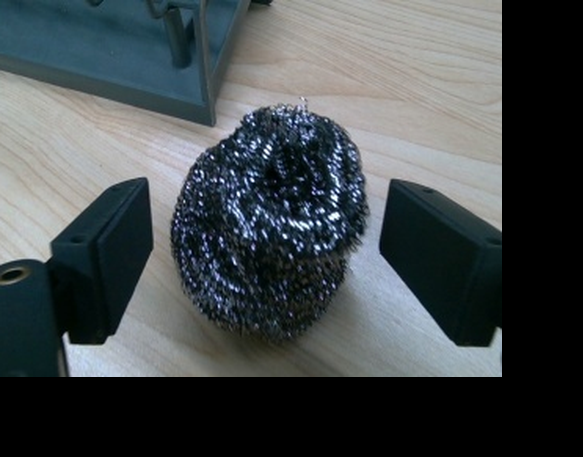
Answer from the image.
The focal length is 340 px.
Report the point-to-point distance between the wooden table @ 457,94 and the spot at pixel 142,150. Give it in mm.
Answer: around 149 millimeters
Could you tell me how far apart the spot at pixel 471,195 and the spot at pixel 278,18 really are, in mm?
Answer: around 132 millimeters
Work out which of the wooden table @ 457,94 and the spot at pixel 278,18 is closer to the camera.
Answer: the wooden table @ 457,94
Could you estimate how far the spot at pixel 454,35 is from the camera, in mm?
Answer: around 182 millimeters
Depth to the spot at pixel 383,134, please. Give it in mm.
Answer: around 153 millimeters
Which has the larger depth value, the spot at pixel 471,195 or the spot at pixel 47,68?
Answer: the spot at pixel 47,68
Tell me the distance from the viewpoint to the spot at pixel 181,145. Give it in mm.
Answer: around 152 millimeters
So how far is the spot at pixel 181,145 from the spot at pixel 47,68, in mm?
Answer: around 78 millimeters
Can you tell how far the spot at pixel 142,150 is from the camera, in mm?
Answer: around 151 millimeters
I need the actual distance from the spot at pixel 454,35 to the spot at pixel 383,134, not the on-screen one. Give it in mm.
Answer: around 80 millimeters
